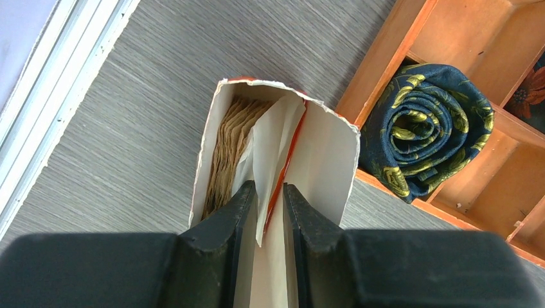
point [535, 169] depth from viewpoint (centimeters): 23
point [425, 262] depth (centimeters): 3
point [151, 148] depth from viewpoint (centimeters): 23
depth reading for point [12, 93] (centimeters): 23
distance from camera to point [158, 200] (centimeters): 24
